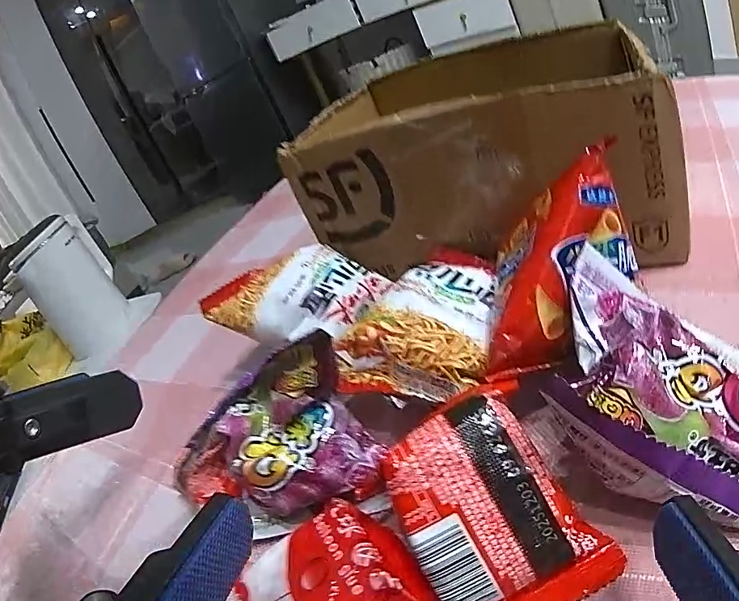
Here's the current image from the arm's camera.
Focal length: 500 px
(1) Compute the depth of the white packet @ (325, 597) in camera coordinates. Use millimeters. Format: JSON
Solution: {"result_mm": 139}
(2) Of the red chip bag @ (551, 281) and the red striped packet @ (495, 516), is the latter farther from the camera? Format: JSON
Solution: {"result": false}
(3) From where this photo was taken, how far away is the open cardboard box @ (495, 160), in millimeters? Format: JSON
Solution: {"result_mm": 222}
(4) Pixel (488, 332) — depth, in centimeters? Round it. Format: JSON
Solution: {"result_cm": 19}
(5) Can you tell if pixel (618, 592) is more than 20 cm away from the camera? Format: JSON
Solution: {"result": false}
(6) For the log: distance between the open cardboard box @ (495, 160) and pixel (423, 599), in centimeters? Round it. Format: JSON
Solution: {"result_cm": 19}
